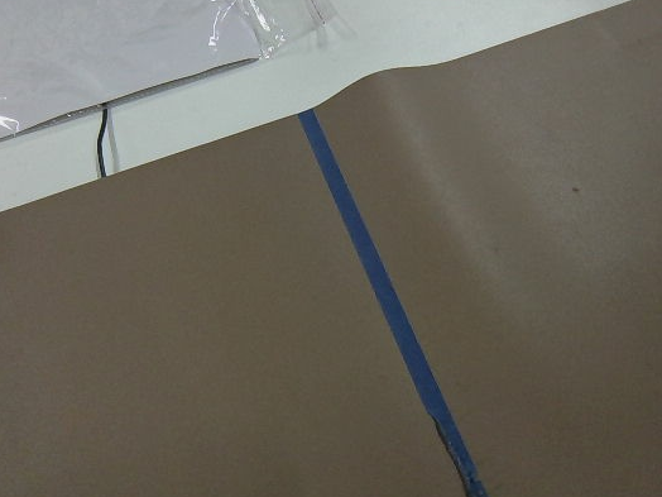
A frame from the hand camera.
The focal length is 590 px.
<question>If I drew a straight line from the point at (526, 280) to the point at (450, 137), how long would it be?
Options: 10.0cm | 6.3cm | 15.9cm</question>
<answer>10.0cm</answer>
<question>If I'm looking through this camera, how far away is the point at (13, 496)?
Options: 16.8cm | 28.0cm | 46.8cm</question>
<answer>28.0cm</answer>
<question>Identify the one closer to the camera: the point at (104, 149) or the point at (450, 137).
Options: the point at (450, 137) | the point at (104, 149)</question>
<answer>the point at (450, 137)</answer>
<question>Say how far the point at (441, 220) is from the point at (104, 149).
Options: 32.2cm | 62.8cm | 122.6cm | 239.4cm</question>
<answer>32.2cm</answer>
